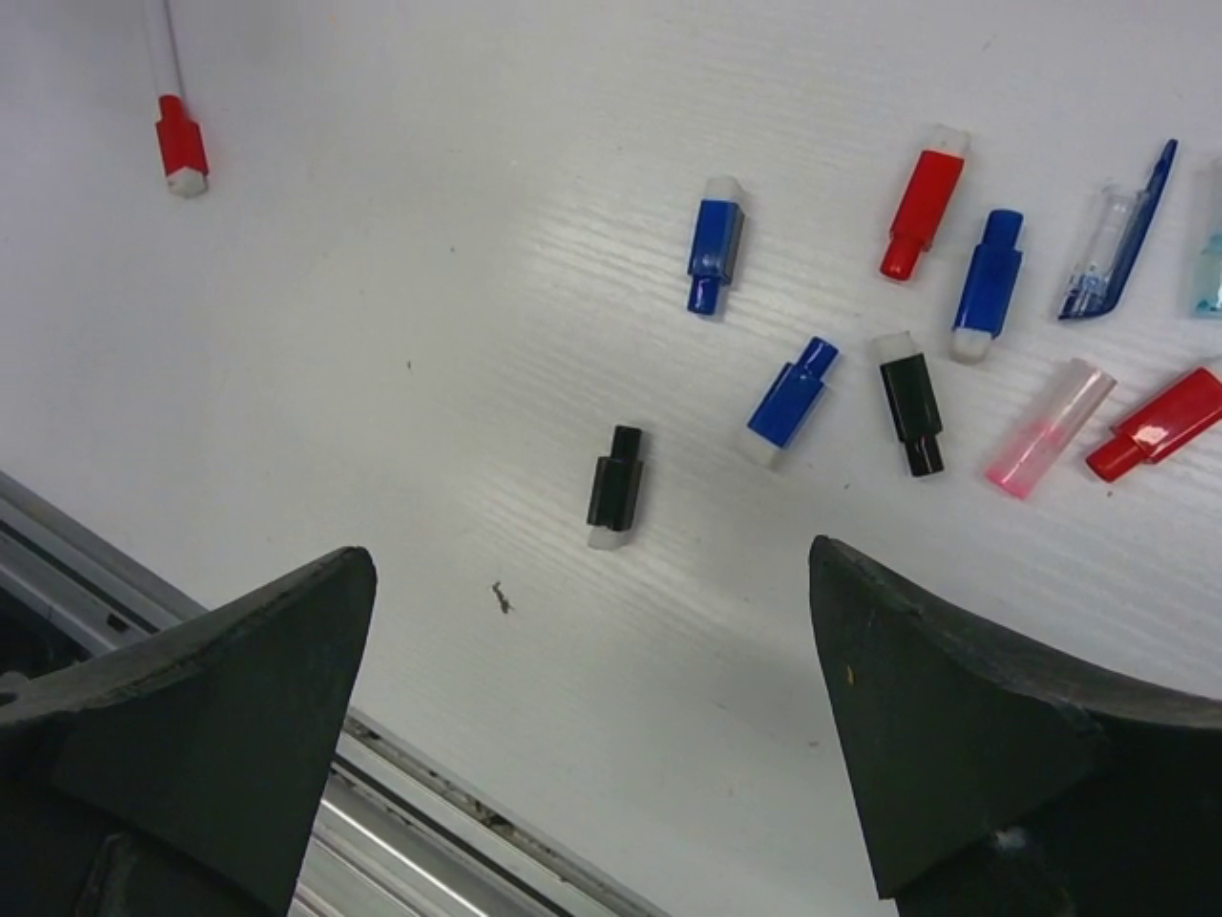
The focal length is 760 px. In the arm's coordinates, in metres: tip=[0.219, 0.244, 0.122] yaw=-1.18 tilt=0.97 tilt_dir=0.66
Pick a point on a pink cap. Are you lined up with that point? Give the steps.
Pink cap: at (1075, 392)
Going straight down, the gripper lands at: (711, 535)
Gap right in the picture ~ 0.101 m
Gap up in the picture ~ 0.037 m
Picture right, in the arm's axes = (cos(yaw), sin(yaw)) = (cos(-1.18), sin(-1.18)) = (0.381, -0.925)
Picture up, in the arm's axes = (-sin(yaw), cos(yaw)) = (0.925, 0.381)
Move = gap right * picture right + gap up * picture up = 0.101 * (0.381, -0.925) + 0.037 * (0.925, 0.381) = (0.073, -0.079) m
New position = tip + move = (0.219, 0.244) + (0.073, -0.079) = (0.292, 0.165) m
Length of the move = sqrt(0.073**2 + (-0.079)**2) = 0.108 m
Lined up (within 0.02 m)? 0.108 >= 0.02, so no
